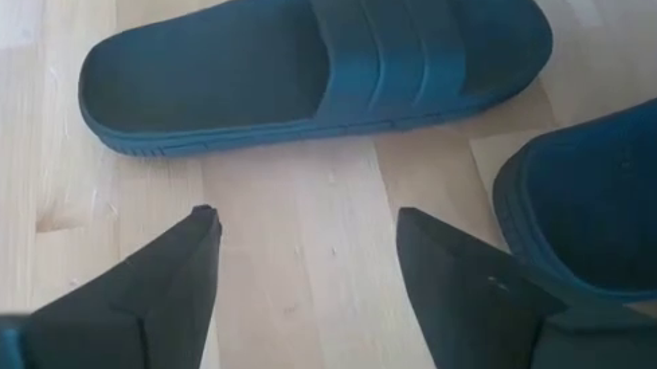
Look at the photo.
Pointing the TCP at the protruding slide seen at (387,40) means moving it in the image up.
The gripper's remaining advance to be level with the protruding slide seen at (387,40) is 4.1 inches.
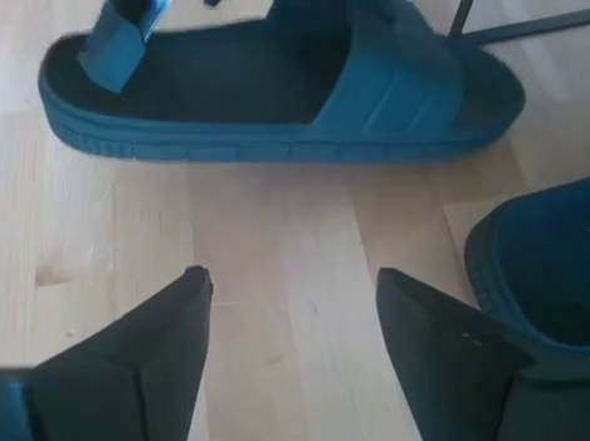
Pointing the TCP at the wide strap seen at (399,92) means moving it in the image up.
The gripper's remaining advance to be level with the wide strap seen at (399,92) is 3.6 inches.
